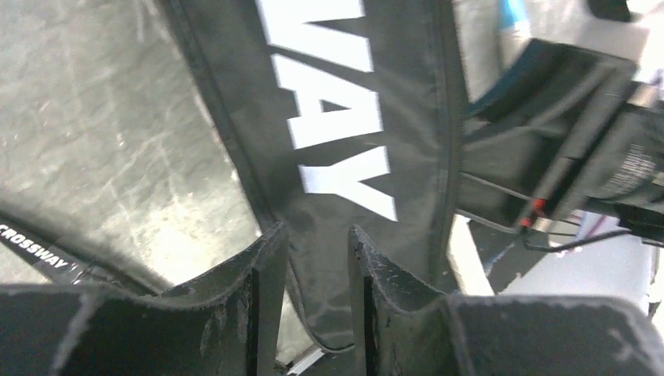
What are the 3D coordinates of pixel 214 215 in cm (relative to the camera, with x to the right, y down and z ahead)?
(-7.7, 1.7, 22.2)

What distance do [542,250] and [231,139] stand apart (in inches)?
16.84

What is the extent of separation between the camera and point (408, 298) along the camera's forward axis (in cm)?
7.2

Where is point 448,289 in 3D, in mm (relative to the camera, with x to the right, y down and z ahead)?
(121, 103, 348)

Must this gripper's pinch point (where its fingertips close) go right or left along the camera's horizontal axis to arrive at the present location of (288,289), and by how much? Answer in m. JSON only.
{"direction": "left", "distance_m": 0.021}

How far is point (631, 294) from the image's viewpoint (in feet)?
2.161

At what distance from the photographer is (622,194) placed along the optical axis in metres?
0.196

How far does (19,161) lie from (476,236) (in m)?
0.375

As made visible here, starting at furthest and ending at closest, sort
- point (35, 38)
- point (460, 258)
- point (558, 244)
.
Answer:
point (558, 244) → point (460, 258) → point (35, 38)

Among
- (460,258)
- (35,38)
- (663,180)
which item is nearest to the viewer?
(35,38)

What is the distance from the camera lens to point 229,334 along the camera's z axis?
63 mm

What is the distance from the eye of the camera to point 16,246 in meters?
0.173

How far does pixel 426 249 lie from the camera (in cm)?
21.2

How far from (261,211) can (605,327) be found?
173 millimetres

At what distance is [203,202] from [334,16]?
5.34 inches

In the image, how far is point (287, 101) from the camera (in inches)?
7.01

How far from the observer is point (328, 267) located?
8.28 inches

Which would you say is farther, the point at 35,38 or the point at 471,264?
the point at 471,264

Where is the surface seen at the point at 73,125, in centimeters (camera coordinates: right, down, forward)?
(-13.5, -3.4, 17.5)

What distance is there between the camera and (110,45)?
17.7 cm

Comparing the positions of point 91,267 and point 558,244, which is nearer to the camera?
point 91,267

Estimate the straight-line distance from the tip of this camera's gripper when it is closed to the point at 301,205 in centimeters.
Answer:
4.7

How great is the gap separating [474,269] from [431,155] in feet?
0.541

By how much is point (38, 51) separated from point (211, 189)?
109mm

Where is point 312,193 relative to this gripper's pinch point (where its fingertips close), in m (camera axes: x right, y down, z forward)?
(-0.005, -0.015, 0.044)

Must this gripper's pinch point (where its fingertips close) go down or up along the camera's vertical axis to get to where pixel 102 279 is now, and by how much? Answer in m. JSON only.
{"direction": "down", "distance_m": 0.034}

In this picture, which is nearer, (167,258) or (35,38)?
(35,38)
